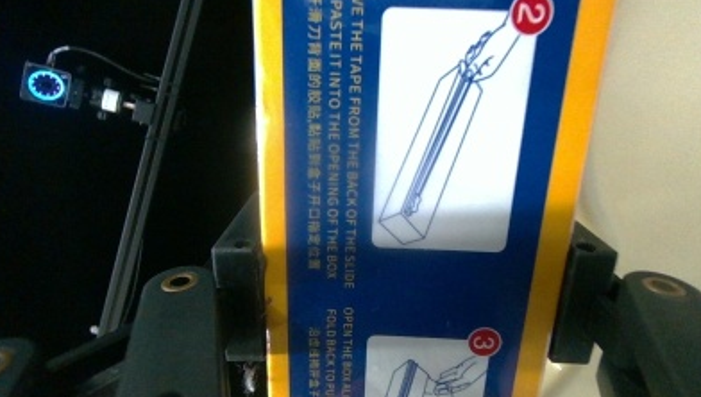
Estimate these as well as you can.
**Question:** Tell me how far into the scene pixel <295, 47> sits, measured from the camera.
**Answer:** Around 6.2 centimetres

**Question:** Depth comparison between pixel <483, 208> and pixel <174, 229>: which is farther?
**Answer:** Pixel <174, 229>

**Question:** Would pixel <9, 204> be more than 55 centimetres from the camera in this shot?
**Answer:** Yes

